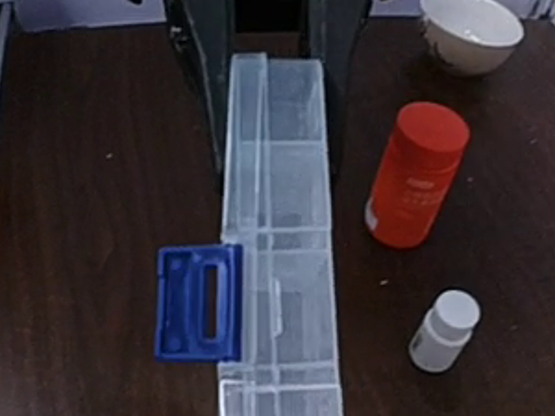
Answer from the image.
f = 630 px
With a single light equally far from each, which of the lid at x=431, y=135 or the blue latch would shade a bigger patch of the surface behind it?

the lid

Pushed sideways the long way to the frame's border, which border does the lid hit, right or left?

left

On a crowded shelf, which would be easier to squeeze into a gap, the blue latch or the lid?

the blue latch

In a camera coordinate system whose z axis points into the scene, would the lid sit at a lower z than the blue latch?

no

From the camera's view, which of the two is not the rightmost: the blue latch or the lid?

the blue latch

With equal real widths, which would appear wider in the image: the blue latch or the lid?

the blue latch

